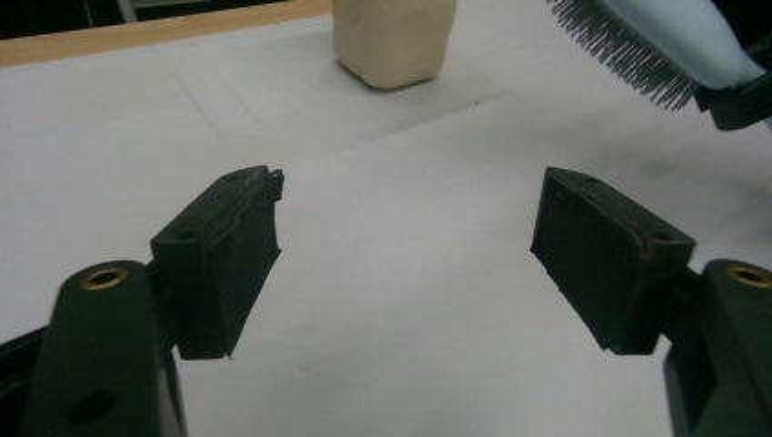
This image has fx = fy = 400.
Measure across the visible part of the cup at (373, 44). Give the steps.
Actual size ≈ 9.5 cm
Edge pixels: (334, 44), (446, 44)
Size in pixels = 446 − 334 = 112 px
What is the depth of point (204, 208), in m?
0.08
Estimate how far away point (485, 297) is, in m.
0.21
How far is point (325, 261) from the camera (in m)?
0.21
